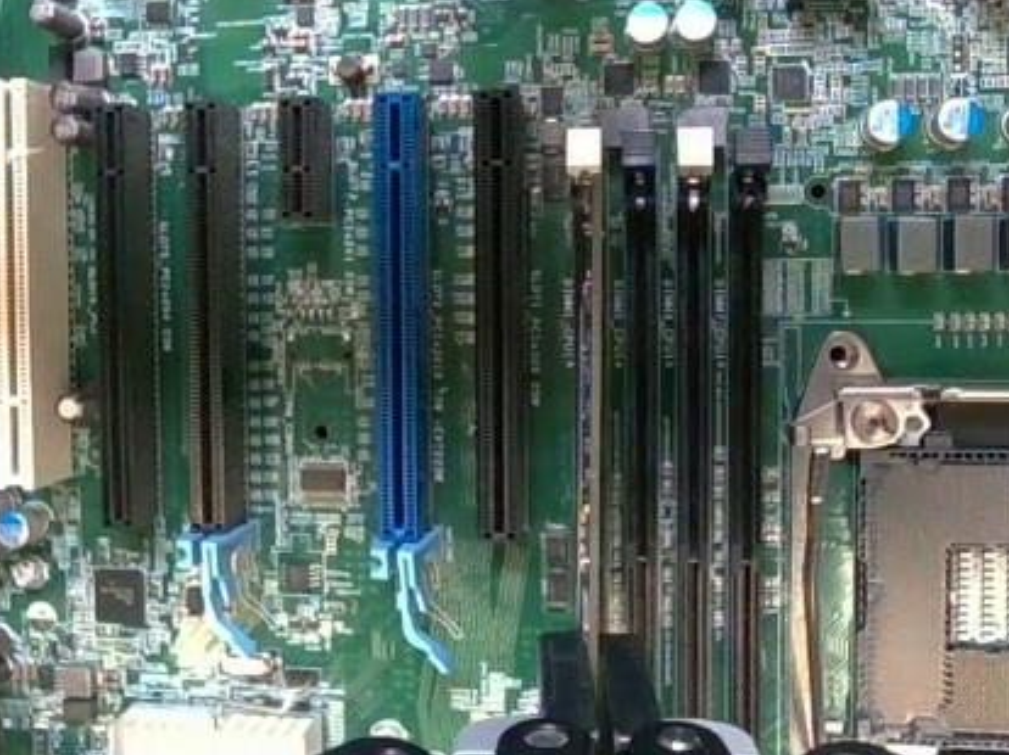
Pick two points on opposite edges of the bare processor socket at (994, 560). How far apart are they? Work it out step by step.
Physical size: about 5.7 cm
Edge pixels: (989, 741), (997, 453)
Size in the image = sqrt((997 - 989)^2 + (741 - 453)^2) = 288 px
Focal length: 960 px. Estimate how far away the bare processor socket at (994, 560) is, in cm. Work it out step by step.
Distance from the camera = focal length * physical size / size in the image = 960 * 5.7 / 288 = 19.0 cm
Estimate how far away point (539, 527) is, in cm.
20.0
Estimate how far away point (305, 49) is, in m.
0.20
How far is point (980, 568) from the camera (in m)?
0.19
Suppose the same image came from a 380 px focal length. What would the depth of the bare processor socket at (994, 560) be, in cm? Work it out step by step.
Distance from the camera = focal length * physical size / size in the image = 380 * 5.7 / 288 = 7.5 cm
